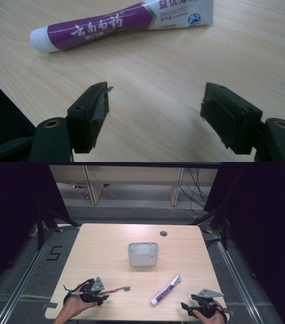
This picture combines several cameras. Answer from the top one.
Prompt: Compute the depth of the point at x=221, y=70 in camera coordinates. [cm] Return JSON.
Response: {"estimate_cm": 13.5}

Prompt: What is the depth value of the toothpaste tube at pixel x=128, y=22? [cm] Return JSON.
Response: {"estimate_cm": 14.3}

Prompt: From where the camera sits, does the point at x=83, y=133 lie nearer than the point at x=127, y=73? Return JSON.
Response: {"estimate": true}

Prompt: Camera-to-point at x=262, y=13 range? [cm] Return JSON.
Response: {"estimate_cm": 15.8}

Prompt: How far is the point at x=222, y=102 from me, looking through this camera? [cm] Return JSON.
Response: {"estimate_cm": 7.6}

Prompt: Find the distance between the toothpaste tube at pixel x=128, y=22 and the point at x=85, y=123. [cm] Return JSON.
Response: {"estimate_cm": 11.1}

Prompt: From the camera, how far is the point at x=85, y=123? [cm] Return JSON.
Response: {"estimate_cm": 6.4}

